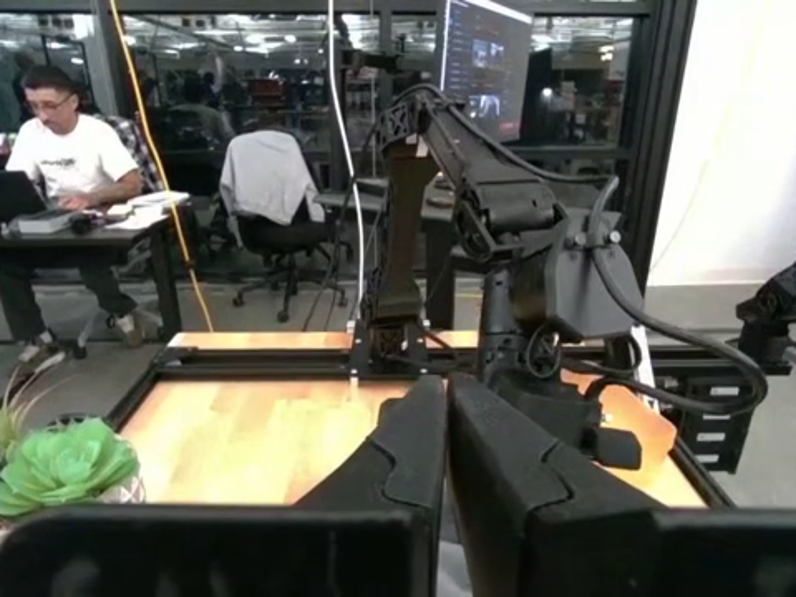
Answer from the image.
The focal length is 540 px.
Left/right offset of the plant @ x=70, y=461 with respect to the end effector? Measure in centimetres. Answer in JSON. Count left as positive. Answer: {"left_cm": 27.3}
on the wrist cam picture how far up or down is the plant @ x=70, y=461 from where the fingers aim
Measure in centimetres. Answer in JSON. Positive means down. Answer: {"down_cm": 20.9}
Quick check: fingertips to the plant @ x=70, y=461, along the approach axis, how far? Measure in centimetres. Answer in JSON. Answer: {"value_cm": 26.0}
